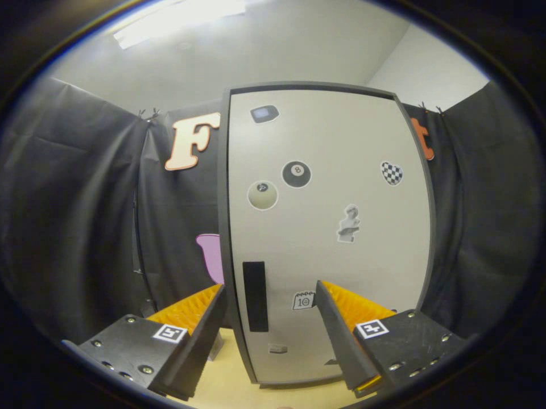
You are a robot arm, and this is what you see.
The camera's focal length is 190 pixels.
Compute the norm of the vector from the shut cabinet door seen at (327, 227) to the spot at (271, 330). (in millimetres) 202 mm
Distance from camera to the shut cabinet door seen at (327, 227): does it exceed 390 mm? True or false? false
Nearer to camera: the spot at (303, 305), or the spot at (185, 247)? the spot at (303, 305)
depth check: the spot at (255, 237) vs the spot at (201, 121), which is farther the spot at (201, 121)
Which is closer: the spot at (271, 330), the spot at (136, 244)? the spot at (271, 330)
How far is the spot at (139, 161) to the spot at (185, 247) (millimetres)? 563 mm
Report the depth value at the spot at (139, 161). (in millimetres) 744 mm
